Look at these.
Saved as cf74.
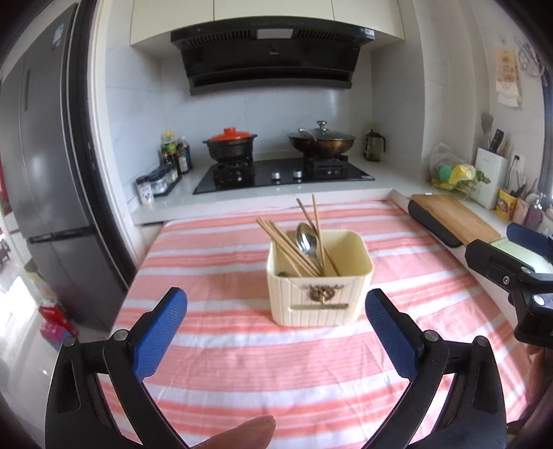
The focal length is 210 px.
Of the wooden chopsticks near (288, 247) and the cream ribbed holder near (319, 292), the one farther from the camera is the wooden chopsticks.
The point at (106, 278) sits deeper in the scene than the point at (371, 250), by 23.8 centimeters.
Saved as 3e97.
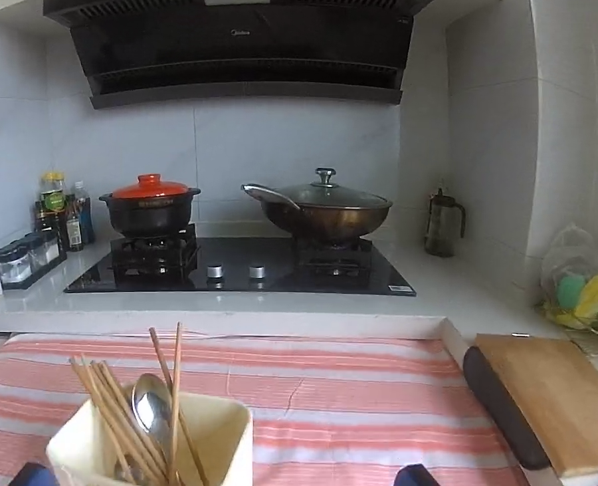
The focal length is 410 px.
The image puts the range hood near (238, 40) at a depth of 99.0 centimeters.
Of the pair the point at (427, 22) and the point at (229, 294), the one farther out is the point at (427, 22).
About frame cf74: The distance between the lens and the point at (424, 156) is 77.7 centimeters.
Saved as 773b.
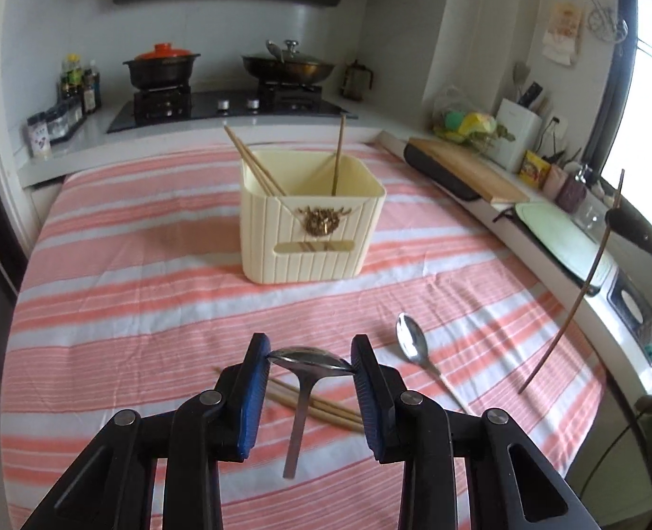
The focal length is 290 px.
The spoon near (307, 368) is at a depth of 11.6 centimeters.
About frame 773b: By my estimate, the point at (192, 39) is 79.5 centimeters from the camera.
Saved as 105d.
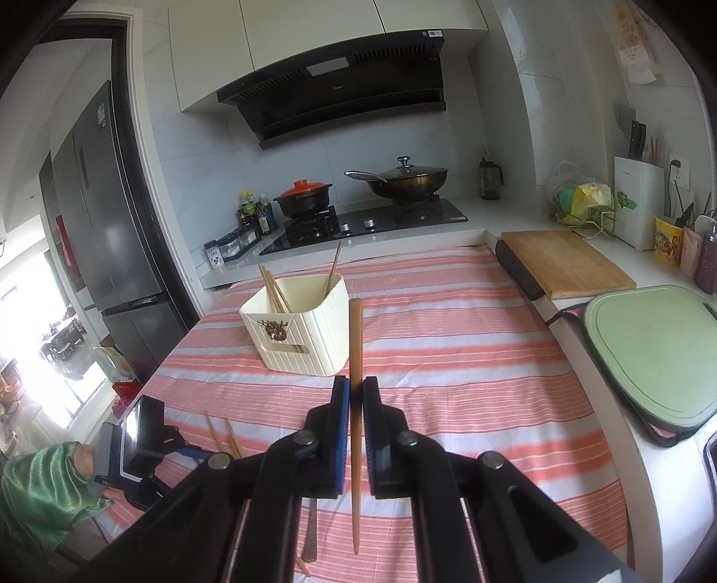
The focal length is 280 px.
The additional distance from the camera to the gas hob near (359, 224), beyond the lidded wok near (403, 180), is 15.5 centimeters.
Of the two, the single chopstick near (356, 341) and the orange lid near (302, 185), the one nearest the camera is the single chopstick.
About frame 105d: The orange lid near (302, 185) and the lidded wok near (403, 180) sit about 41.7 centimeters from each other.
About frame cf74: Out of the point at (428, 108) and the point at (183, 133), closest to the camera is the point at (428, 108).
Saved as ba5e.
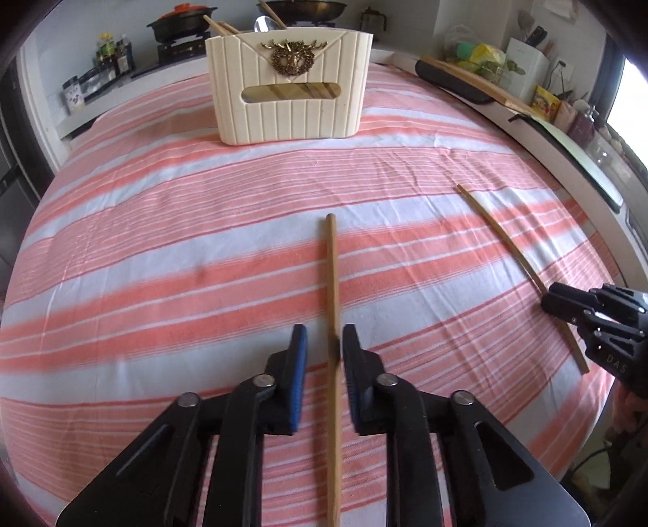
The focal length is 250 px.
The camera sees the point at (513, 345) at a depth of 13.4 centimeters.
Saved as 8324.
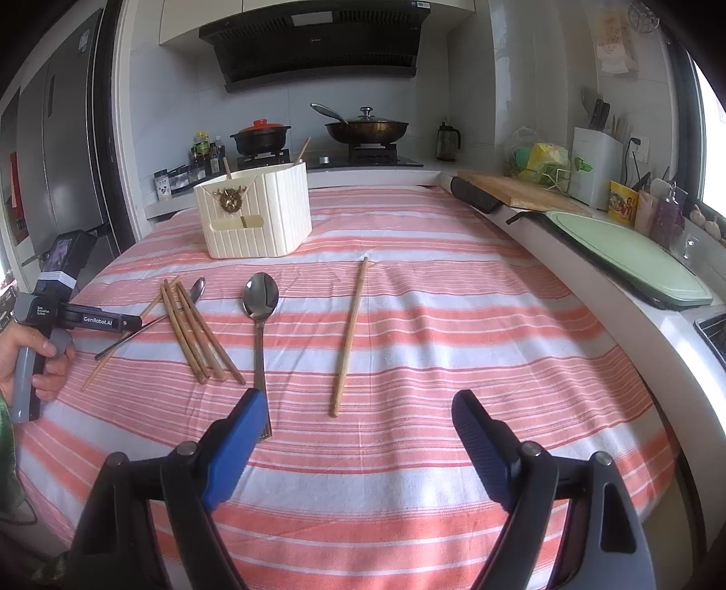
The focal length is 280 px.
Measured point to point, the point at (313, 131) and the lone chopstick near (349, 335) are 128.2 centimeters apart.
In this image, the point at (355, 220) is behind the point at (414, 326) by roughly 23.7 centimeters.
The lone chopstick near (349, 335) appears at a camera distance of 24.7 centimeters.
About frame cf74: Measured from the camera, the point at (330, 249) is 39.9 centimeters away.
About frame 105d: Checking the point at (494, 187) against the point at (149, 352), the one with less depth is the point at (494, 187).
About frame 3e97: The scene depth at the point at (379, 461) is 43.2 centimeters.
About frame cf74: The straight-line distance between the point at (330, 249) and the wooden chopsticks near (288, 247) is 8.4 centimeters.
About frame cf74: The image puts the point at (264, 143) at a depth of 117.6 centimeters.
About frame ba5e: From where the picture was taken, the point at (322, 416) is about 11.0 centimeters away.
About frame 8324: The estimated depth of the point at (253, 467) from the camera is 14.7 centimeters.
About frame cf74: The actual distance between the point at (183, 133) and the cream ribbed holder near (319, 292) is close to 117.5 centimeters.
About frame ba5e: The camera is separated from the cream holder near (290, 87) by 19.3 centimeters.
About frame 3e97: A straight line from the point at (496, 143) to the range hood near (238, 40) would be 69.6 centimeters long.
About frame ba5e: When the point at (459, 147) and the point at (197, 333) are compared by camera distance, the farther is the point at (459, 147).
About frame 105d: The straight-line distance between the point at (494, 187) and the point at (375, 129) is 61.0 centimeters.
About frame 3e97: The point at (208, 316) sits 71.1 centimeters from the camera.
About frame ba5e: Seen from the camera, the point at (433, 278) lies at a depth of 16.0 centimeters.
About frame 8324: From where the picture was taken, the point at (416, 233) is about 44.4 centimeters away.
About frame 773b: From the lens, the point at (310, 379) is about 11.7 centimeters away.
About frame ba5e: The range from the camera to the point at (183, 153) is 22.6 centimeters.
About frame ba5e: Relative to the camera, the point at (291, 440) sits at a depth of 10.2 centimeters.
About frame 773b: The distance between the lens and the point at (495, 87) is 78.5 centimeters.
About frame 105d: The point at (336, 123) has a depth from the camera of 103.3 centimeters.
